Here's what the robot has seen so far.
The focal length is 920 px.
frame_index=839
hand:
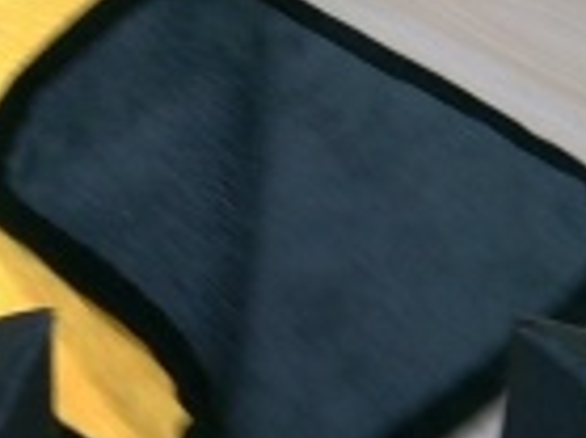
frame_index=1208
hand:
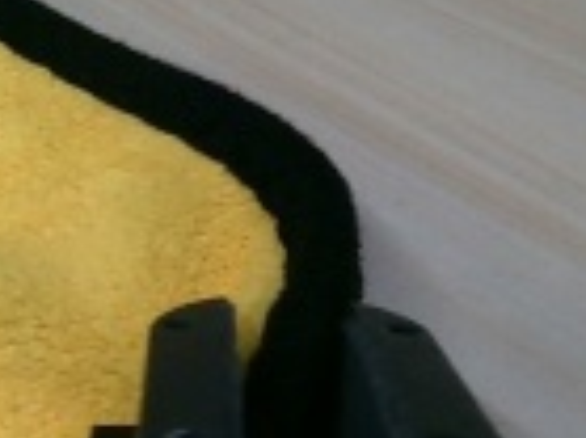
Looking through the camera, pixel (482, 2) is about 16.2 cm away.
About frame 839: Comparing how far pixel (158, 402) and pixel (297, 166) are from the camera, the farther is pixel (297, 166).
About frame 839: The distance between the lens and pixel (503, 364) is 20.3 cm.
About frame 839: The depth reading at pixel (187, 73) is 24.4 cm.
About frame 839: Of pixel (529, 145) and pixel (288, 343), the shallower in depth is pixel (288, 343).
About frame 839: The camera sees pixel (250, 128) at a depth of 24.6 cm.
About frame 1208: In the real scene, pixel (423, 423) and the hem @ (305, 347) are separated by 2.4 cm, point to point.
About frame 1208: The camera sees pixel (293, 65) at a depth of 15.4 cm.
